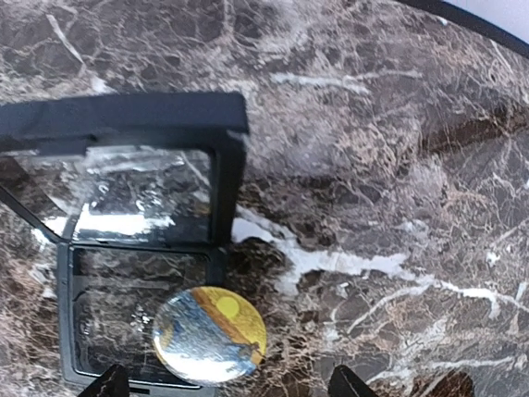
### Which side should I shove the open black case at [140, 278] from, right or left, so it slides out of the frame across the closer side edge?
right

### If we cropped this photo down to only its left half, would the part of the open black case at [140, 278] still be in it?
yes

